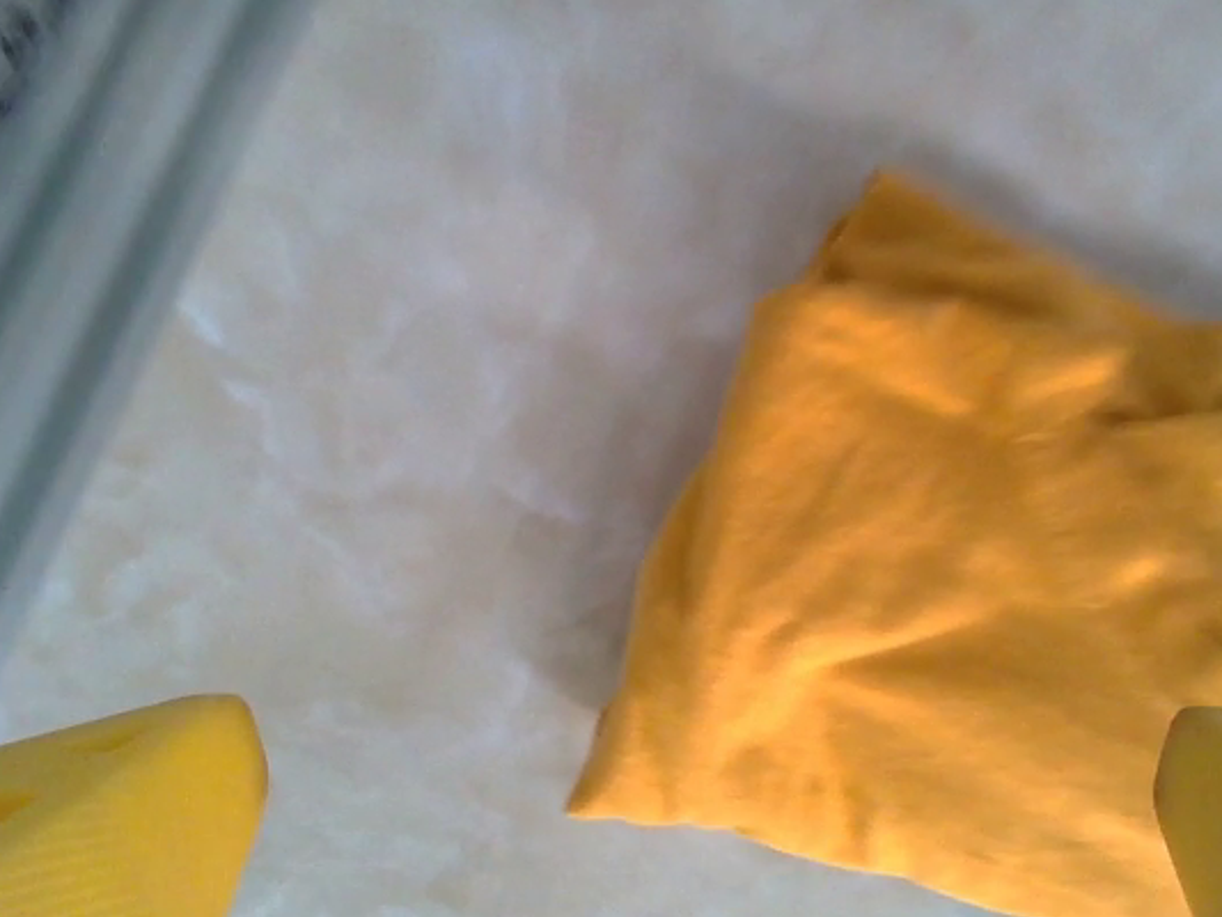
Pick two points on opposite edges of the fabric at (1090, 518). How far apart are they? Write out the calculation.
Real span ≈ 16.4 cm
Endpoints: (969, 899), (1157, 309)
Span in the image = √((1157 − 969)² + (899 − 309)²) = 619 px
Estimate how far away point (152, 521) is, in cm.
21.5
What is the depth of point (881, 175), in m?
0.235
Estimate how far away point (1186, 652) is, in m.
0.215
